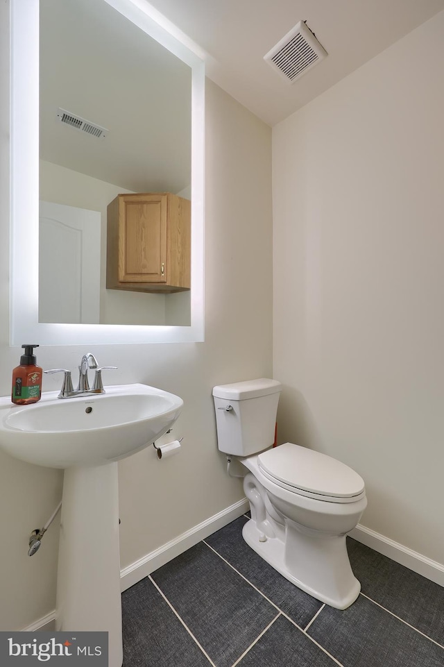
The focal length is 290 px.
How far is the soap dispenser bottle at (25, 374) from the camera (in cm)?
89.4
